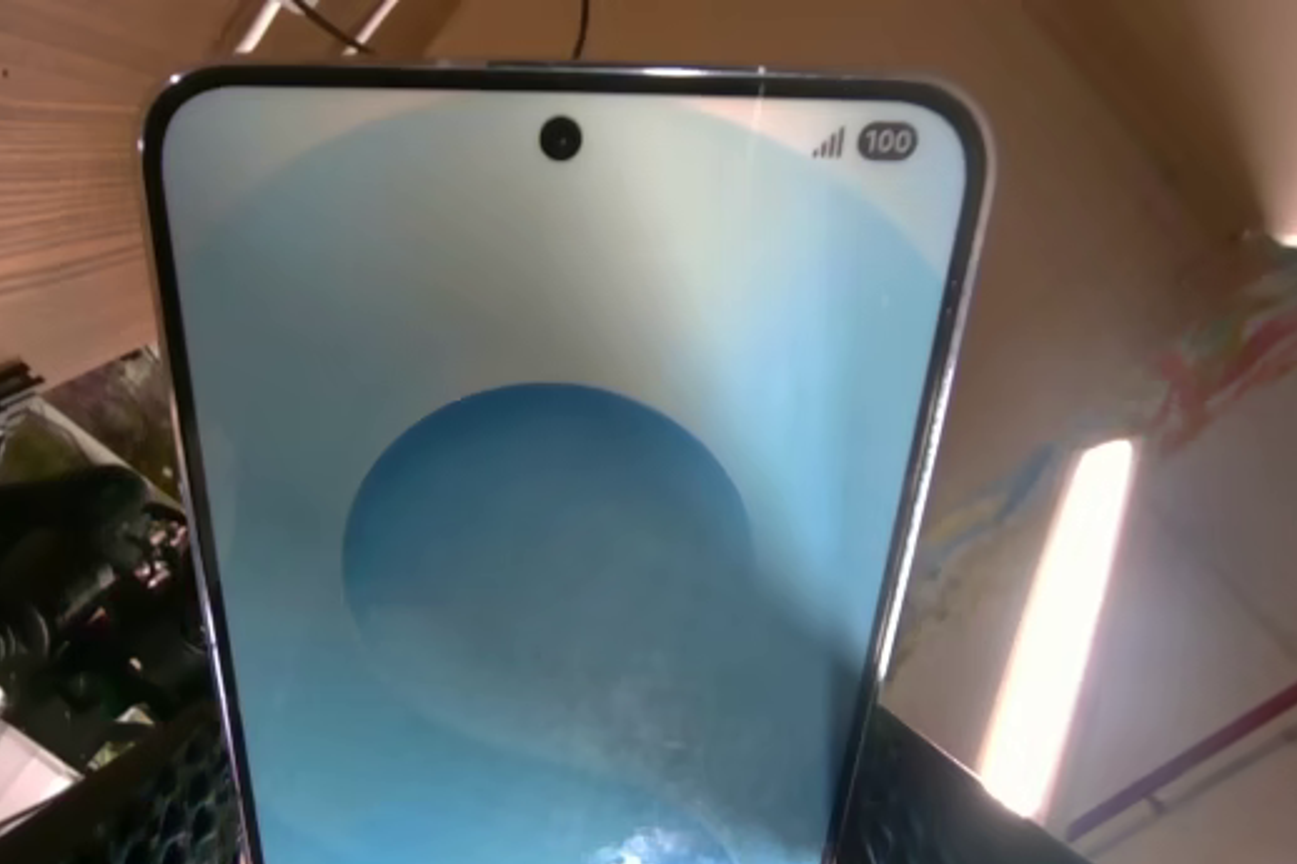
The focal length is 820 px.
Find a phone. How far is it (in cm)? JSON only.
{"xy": [559, 296], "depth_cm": 7.1}
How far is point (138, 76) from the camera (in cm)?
42.1
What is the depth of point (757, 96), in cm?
6.6
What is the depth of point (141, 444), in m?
2.43
